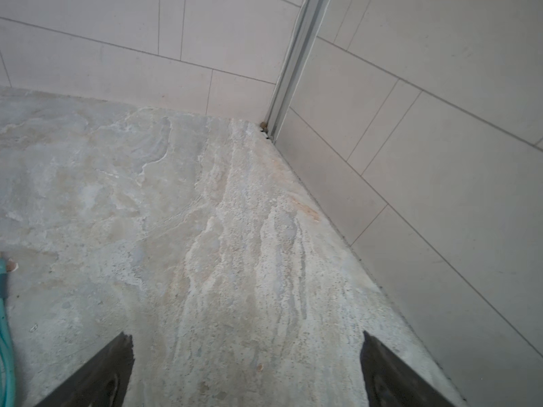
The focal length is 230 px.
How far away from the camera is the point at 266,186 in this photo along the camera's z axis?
0.349 meters

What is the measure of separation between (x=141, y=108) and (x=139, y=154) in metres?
0.138

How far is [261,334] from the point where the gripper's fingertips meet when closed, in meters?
0.108

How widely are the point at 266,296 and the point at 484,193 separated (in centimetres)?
24.5

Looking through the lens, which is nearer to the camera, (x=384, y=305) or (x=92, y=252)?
(x=92, y=252)

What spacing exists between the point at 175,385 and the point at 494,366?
1.033ft

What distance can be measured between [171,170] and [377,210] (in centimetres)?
30.1

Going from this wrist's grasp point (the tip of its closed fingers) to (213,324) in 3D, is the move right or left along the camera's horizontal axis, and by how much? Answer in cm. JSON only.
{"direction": "left", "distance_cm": 3.5}

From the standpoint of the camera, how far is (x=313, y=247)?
0.290m

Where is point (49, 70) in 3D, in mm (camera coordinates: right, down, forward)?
(-345, -195, 331)

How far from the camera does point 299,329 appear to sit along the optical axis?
204 millimetres

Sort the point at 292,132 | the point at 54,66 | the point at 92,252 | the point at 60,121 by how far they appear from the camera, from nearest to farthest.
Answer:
1. the point at 92,252
2. the point at 60,121
3. the point at 54,66
4. the point at 292,132

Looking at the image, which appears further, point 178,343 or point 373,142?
point 373,142

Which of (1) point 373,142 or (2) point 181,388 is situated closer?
(2) point 181,388

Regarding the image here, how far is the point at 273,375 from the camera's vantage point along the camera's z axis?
0.168 meters

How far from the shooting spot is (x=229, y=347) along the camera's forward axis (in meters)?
0.170

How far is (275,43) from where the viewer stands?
0.465 meters

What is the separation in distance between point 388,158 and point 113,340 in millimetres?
370

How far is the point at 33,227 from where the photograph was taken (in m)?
0.174

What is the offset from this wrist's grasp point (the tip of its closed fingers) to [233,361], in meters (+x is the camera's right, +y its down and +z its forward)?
(-0.016, 0.055, 0.075)

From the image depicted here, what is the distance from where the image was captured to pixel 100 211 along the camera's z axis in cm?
21.1

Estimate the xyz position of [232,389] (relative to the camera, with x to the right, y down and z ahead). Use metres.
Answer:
(-0.027, 0.123, 0.151)

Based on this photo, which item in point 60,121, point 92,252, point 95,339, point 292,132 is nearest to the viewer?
point 95,339

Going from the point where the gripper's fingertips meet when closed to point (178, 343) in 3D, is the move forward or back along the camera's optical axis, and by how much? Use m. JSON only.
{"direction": "forward", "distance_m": 0.068}

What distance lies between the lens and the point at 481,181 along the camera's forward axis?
0.268 metres

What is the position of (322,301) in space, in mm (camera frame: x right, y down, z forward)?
(50, 94, 236)

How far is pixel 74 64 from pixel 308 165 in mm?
429
